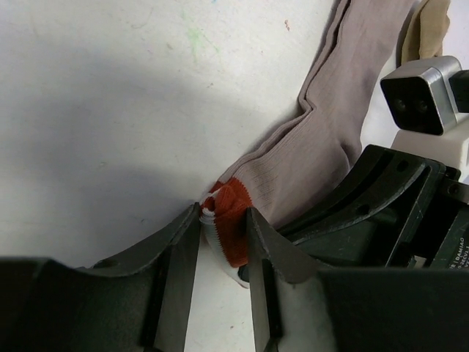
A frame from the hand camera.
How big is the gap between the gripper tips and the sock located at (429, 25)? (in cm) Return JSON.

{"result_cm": 24.7}

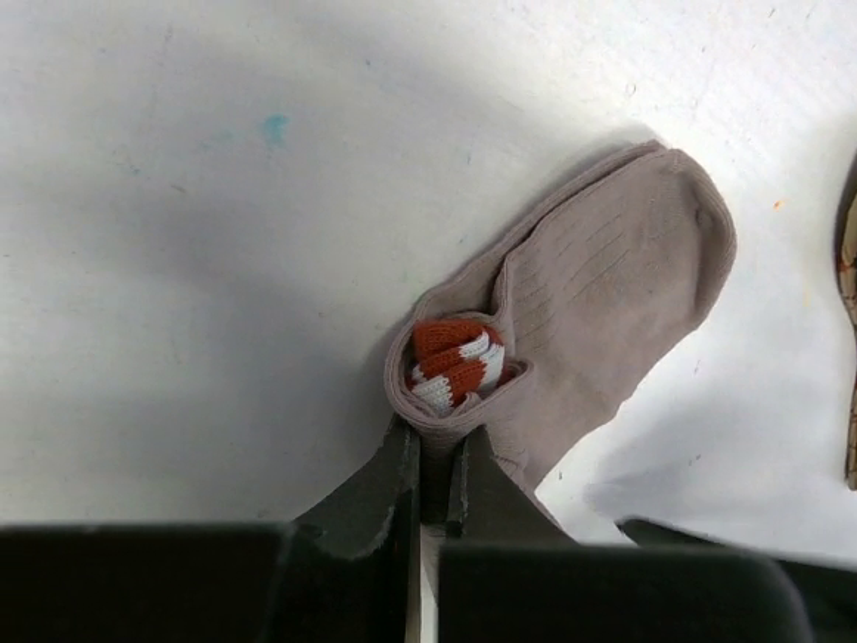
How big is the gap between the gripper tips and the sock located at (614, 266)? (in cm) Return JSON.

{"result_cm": 7.2}

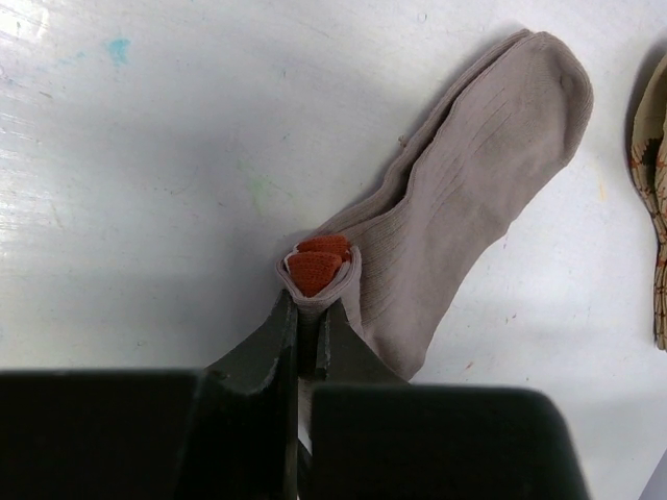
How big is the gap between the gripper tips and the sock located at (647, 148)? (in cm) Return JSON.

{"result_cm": 22.7}

